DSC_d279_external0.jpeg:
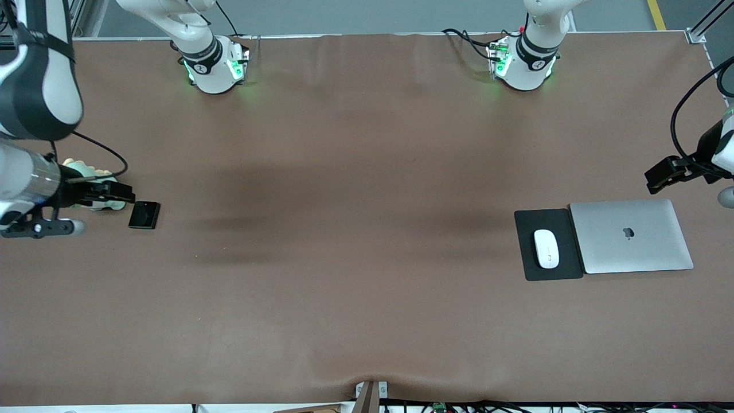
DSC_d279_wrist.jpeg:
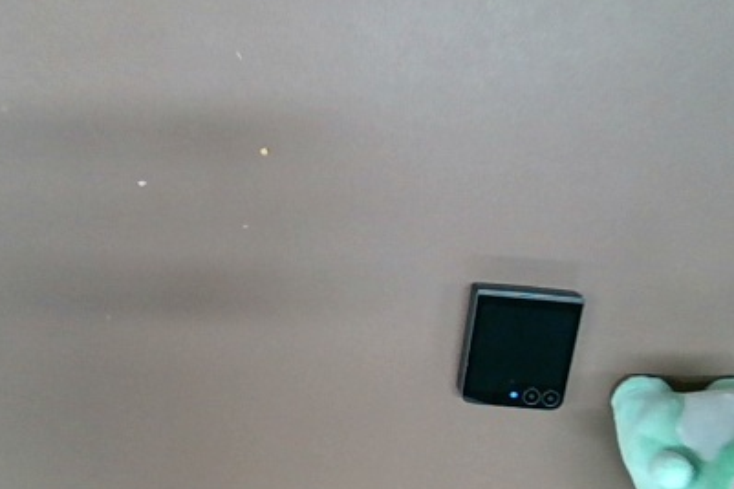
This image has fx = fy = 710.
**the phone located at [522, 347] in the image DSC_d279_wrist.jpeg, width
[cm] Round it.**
7

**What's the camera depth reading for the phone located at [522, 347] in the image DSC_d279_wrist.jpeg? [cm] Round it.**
47

